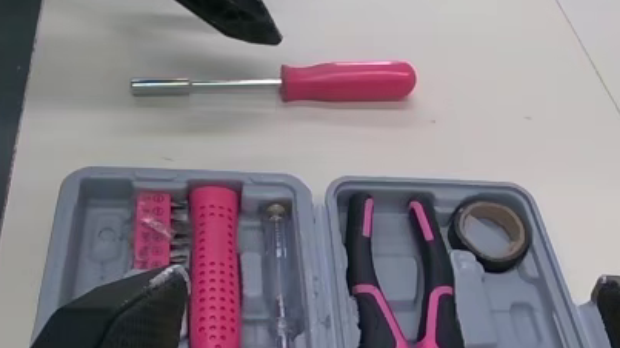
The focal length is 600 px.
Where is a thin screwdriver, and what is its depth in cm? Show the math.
Pixel: (340, 80)
Endpoints: (131, 81), (416, 81)
Span in pixels = 416 - 131 = 285 px
Real span ≈ 17.2 cm
Distance from the camera = focal length × real span / span in pixels = 600 × 17.2 / 285 = 36.2 cm
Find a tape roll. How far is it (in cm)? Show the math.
Pixel: (477, 211)
Endpoints: (456, 209), (522, 255)
Span in pixels = √((522 - 456)² + (255 - 209)²) = 80 px
Real span ≈ 4.2 cm
Distance from the camera = focal length × real span / span in pixels = 600 × 4.2 / 80 = 31.5 cm
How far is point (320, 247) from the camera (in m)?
0.290
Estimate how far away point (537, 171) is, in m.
0.382
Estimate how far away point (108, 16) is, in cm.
38.7
